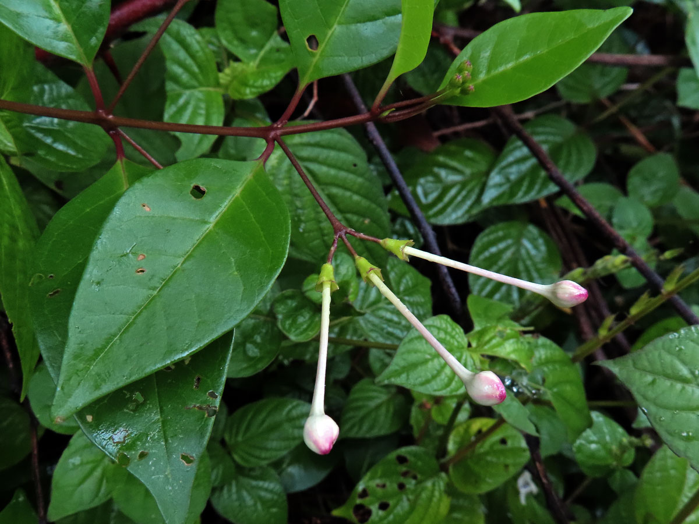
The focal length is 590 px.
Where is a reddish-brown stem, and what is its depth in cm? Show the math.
Position in the image: (140, 149)
Endpoints: (116, 129), (161, 168)
Span in pixels = sqrt((161 - 116)^2 + (168 - 129)^2) = 60 px
Real span: about 1.7 cm
Depth = focal length * real span / span in pixels = 590 * 1.7 / 60 = 16.7 cm
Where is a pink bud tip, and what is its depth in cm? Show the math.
Position in the image: (486, 388)
Endpoints: (464, 381), (505, 397)
Span in pixels = sqrt((505 - 464)^2 + (397 - 381)^2) = 44 px
Real span: about 1.0 cm
Depth = focal length * real span / span in pixels = 590 * 1.0 / 44 = 13.4 cm
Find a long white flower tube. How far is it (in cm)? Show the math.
Position in the image: (317, 416)
Endpoints: (318, 454), (327, 264)
Span in pixels = sqrt((327 - 318)^2 + (454 - 264)^2) = 190 px
Real span: about 4.3 cm
Depth = focal length * real span / span in pixels = 590 * 4.3 / 190 = 13.4 cm
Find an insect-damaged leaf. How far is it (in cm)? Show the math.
Position in the image: (170, 273)
Endpoints: (53, 412), (262, 169)
Span in pixels = sqrt((262 - 53)^2 + (412 - 169)^2) = 321 px
Real span: about 7.1 cm
Depth = focal length * real span / span in pixels = 590 * 7.1 / 321 = 13.0 cm
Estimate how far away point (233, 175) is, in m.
0.149
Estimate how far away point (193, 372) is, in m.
0.140
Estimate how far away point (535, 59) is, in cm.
14.5
